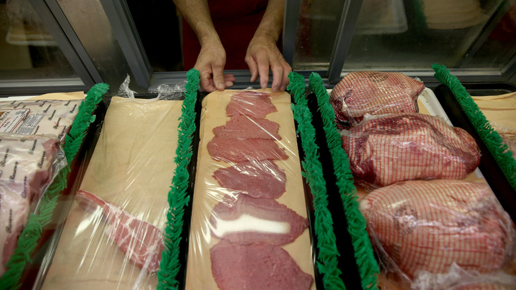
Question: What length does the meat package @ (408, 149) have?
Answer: ~0.270 m

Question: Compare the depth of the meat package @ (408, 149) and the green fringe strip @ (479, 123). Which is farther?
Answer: the green fringe strip

